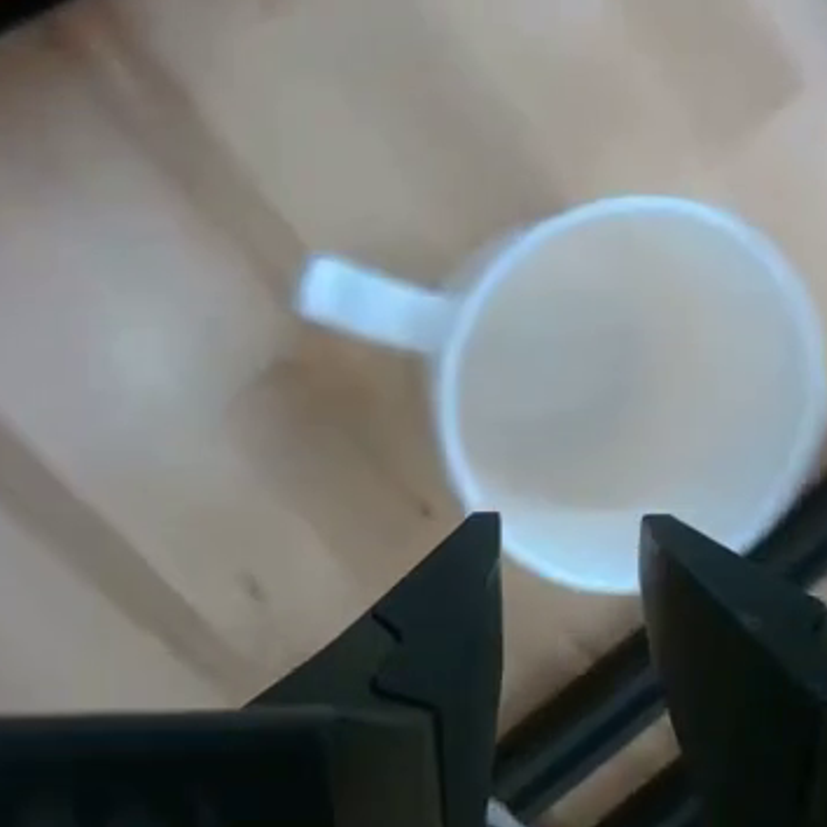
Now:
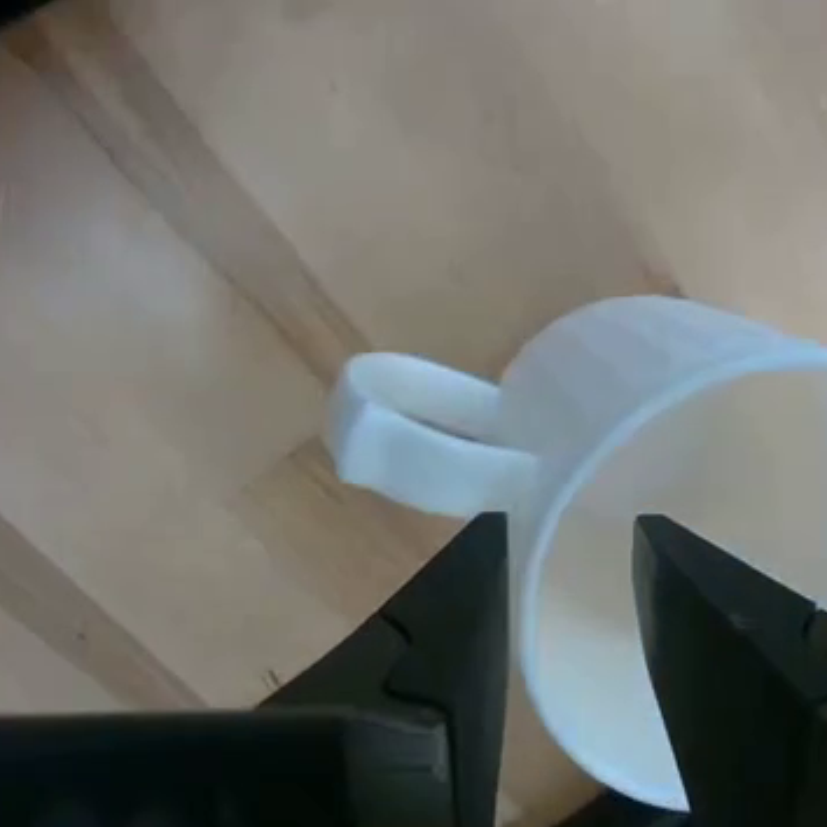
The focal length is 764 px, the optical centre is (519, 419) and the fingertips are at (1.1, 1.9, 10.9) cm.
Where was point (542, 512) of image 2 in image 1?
[445, 339]
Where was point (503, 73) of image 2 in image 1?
[439, 57]
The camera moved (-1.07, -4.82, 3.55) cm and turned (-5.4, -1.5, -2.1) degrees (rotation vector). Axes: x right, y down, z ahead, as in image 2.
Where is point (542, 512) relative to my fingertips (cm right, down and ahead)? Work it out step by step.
Match in image 1: (445, 339)
Lens distortion: small
Without the rotation = (445, 339) rotated by (5.4, 1.5, 2.1) degrees = (469, 263)
Parallax in y = 263 − 512 = -249 px
Pixels from centre = 263 − 419 = -156 px
Depth = (focal length × move down − pixels from centre × move ahead) / parallax = (764 × (-4.82) − (-156) × 3.55) / (-249) = (-3682.48 − (-553.8)) / (-249) = -3128.68 / (-249) = 12.6 cm
Right of the camera = (x − centre x) × depth / focal length = (542 − 519) × 12.6 / 764 = 0.4 cm
Down from the camera = (y − centre y) × depth / focal length = (512 − 419) × 12.6 / 764 = 1.5 cm
From the fingertips = (right, down, depth) − fingertips = (0.4, 1.5, 12.6) − (1.1, 1.9, 10.9) = (-0.7, -0.4, 1.7) cm
Between the fingers? no
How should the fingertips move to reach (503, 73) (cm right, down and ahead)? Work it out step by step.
Match in image 1: (439, 57)
Lens distortion: small
Without the rotation = (439, 57) rotated by (5.4, 1.5, 2.1) degrees = (471, -37)
Parallax in y = -37 − 73 = -110 px
Pixels from centre = -37 − 419 = -456 px
Depth = (focal length × move down − pixels from centre × move ahead) / parallax = (764 × (-4.82) − (-456) × 3.55) / (-110) = (-3682.48 − (-1618.8)) / (-110) = -2063.68 / (-110) = 18.8 cm
Right of the camera = (x − centre x) × depth / focal length = (503 − 519) × 18.8 / 764 = -0.4 cm
Down from the camera = (y − centre y) × depth / focal length = (73 − 419) × 18.8 / 764 = -8.5 cm
From the fingertips = (right, down, depth) − fingertips = (-0.4, -8.5, 18.8) − (1.1, 1.9, 10.9) = (-1.5, -10.4, 7.9) cm
Between the fingers? no
